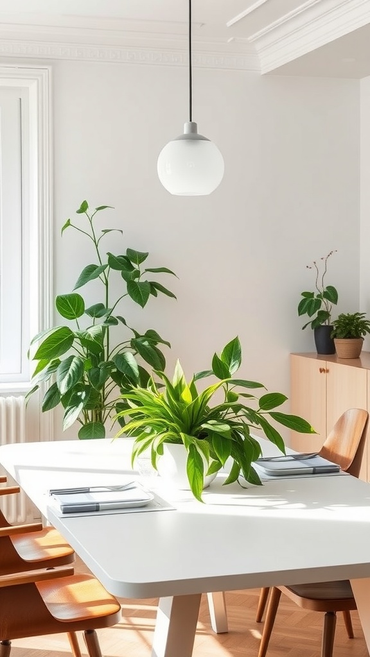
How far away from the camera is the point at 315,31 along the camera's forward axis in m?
4.29

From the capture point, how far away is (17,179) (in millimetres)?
4695

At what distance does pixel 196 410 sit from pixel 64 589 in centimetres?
66

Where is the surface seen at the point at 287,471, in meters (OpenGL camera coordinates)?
(0.34, -0.47, -2.71)

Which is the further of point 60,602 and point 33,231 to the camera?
point 33,231

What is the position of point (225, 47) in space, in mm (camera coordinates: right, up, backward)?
(233, 1634, -4781)

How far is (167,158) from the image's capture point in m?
2.79

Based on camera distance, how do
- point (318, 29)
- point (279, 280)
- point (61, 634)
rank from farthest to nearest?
point (279, 280)
point (318, 29)
point (61, 634)

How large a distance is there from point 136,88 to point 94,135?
370 millimetres

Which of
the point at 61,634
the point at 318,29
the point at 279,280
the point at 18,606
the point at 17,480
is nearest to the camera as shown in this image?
the point at 18,606

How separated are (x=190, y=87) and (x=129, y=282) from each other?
164 cm

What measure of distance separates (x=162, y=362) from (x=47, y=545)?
161 centimetres

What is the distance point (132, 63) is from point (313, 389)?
2144mm

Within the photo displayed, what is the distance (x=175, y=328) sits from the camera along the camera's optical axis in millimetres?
4832

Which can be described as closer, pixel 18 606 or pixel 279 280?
pixel 18 606

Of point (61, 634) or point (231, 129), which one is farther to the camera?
point (231, 129)

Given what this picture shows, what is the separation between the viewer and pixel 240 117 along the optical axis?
4.88 metres

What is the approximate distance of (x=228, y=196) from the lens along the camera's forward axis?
193 inches

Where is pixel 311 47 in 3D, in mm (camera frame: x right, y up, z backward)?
(674, 1496, -4367)

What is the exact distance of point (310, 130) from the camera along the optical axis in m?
5.02

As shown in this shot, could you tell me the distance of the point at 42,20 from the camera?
4.40m

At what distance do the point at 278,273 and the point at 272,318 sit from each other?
0.91ft

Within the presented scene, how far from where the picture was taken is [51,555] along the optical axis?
2.71m
